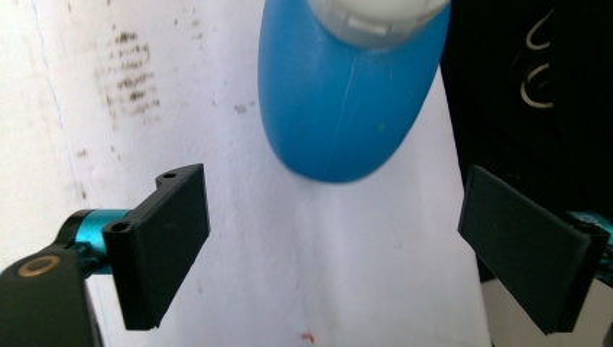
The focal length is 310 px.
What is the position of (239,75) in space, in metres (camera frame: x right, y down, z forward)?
(-0.053, -0.076, 0.245)

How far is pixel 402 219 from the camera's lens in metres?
0.252

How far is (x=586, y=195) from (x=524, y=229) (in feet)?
1.072

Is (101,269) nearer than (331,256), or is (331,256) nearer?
(101,269)

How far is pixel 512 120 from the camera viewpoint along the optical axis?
33.7 cm

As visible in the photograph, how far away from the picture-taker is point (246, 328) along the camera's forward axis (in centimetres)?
24.6

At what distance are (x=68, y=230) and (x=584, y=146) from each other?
1.340ft

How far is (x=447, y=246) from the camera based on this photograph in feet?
0.831

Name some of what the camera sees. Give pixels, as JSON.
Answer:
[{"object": "bottle", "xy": [346, 94]}]

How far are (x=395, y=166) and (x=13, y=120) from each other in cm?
29.7

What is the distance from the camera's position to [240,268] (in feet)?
0.806

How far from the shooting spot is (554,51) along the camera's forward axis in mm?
314

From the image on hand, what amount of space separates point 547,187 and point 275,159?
0.944 feet

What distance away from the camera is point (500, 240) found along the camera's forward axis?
0.088 metres

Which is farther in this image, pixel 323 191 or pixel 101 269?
pixel 323 191

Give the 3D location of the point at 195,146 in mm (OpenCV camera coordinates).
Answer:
(-86, -21, 244)

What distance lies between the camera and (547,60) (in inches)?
12.57
